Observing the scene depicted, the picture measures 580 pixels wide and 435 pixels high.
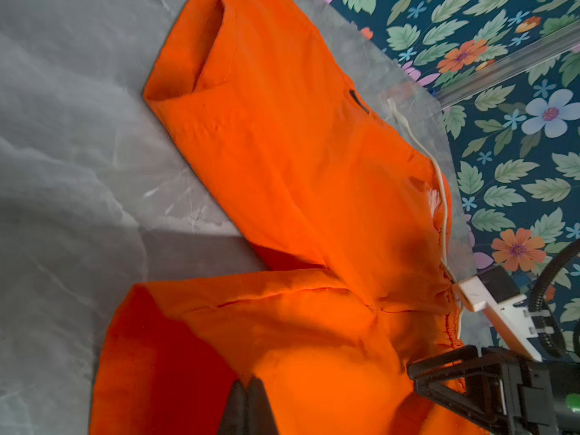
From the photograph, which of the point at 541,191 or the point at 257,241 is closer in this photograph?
the point at 257,241

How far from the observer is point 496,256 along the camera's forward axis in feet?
2.395

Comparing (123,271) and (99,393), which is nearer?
(99,393)

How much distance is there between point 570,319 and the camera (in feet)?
2.135

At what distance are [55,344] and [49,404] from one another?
0.025 metres

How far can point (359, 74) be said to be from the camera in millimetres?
459

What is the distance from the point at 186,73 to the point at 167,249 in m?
0.125

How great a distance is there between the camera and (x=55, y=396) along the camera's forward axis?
0.391 feet

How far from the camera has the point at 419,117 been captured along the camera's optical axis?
624 millimetres

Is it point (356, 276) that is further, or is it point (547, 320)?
point (547, 320)

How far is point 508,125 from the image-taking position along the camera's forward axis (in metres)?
0.729

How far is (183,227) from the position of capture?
7.41 inches

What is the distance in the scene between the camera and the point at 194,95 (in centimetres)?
18.6

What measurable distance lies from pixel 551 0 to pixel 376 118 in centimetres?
42.7

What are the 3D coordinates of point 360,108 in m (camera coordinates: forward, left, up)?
(0.407, -0.090, 0.134)

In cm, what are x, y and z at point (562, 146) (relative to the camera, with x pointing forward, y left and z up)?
(67.3, -53.9, 13.2)

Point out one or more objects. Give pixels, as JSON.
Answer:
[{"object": "orange shorts", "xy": [299, 203]}]

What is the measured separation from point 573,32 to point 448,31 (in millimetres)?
252
